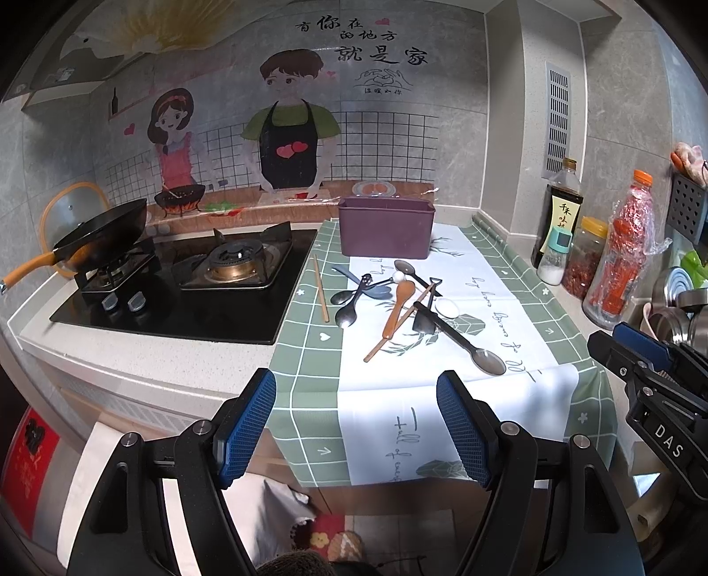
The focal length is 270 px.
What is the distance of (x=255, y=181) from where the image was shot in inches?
27.24

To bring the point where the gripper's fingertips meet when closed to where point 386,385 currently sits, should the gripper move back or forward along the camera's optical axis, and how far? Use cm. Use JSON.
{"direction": "forward", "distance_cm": 16.2}

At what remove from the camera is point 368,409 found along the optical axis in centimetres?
25.9

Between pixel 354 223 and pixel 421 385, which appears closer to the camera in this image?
pixel 421 385

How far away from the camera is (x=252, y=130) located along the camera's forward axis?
0.61m

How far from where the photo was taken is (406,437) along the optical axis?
27.1 centimetres

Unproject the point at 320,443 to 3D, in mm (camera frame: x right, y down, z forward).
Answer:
(-40, 163, 279)

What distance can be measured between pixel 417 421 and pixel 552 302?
1.128 feet

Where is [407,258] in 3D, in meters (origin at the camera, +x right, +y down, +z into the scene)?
(0.107, -0.084, 0.552)

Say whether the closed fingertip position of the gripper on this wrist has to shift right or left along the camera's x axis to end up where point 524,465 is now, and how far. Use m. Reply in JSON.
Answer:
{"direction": "right", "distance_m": 0.045}

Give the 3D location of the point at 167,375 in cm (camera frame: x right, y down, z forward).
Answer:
(-25.2, 10.1, 29.3)

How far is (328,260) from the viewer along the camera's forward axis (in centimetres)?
54.5

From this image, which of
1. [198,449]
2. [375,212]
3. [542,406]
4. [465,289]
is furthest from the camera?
[375,212]

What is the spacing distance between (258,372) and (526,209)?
65.1 cm

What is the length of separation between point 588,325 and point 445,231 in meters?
0.45

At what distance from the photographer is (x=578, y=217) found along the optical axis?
41.9 cm

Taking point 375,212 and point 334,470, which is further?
point 375,212

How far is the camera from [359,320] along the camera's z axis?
39.0cm

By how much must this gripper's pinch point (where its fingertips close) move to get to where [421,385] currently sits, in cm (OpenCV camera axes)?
(7.5, 6.1, 16.0)

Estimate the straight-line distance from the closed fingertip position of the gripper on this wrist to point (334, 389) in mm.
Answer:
165

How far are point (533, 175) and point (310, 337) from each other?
0.58 metres

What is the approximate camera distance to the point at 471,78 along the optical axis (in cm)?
50.0

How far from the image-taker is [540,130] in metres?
0.41

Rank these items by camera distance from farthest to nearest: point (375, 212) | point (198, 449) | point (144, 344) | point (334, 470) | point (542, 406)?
point (375, 212) → point (144, 344) → point (334, 470) → point (542, 406) → point (198, 449)

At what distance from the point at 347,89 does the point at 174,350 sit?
2.282 feet

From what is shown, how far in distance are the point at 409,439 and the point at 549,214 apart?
0.53 m

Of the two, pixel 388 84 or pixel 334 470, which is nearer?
pixel 334 470
